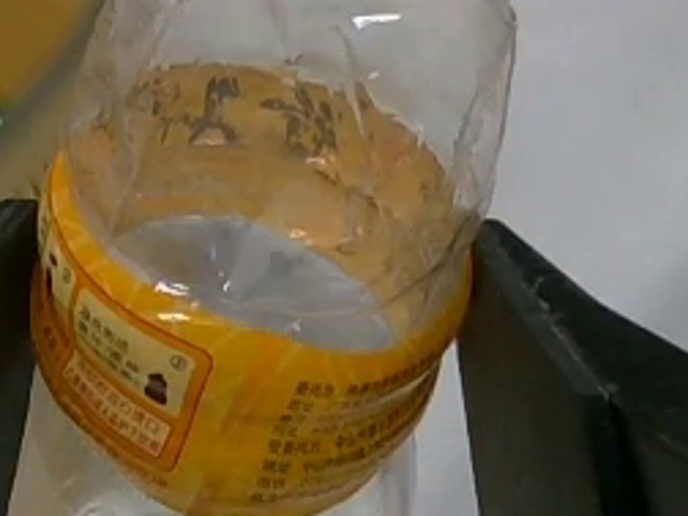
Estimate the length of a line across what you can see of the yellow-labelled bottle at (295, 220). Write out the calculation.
Physical span ≈ 5.0 cm
Edge pixels: (52, 166), (468, 259)
Span in the image = √((468 − 52)² + (259 − 166)²) = 426 px
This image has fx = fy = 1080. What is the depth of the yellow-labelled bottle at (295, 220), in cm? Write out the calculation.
Distance from the camera = focal length × physical span / span in the image = 1080 × 5.0 / 426 = 12.7 cm
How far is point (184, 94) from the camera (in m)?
0.12
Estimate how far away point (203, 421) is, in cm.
11.5
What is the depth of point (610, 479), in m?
0.08
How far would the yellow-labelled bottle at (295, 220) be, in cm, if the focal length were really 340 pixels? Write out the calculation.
Distance from the camera = focal length × physical span / span in the image = 340 × 5.0 / 426 = 4.0 cm
